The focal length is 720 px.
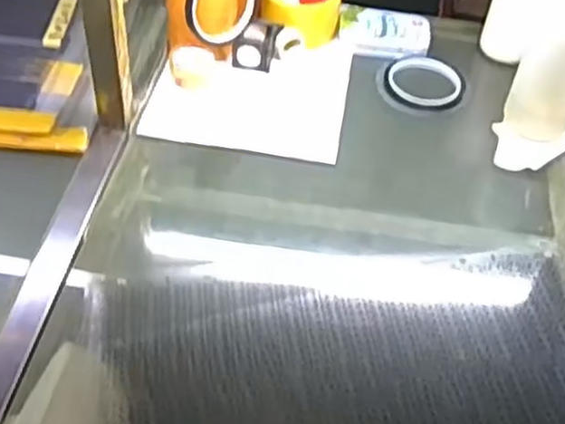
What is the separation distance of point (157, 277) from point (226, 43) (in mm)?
330

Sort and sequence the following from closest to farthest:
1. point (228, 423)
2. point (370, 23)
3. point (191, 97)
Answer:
point (228, 423), point (191, 97), point (370, 23)

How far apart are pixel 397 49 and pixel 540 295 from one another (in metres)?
0.373

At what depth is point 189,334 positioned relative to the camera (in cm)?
60.3

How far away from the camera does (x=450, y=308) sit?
63.9cm

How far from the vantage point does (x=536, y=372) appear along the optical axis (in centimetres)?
59.8

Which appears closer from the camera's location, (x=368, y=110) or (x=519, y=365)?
(x=519, y=365)

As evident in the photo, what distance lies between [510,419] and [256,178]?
0.333 metres

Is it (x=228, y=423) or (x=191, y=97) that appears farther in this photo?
(x=191, y=97)

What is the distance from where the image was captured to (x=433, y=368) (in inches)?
23.40

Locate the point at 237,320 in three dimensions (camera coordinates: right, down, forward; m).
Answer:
(-0.039, 0.093, 0.617)

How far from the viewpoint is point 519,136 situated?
80.6 cm

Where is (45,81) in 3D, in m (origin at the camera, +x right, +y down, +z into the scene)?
(-0.270, -0.149, 0.820)

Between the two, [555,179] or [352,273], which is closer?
[352,273]

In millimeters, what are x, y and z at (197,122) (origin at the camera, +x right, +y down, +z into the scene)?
(-93, -98, 792)

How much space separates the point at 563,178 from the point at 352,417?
1.253 ft

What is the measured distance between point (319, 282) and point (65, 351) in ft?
0.742

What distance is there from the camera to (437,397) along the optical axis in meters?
0.577

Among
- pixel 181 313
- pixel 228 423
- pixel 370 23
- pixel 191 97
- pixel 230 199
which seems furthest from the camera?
pixel 370 23

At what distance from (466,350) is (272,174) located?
26.3cm

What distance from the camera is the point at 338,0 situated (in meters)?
0.888

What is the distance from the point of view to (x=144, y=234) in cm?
67.5

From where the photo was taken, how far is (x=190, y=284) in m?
0.636
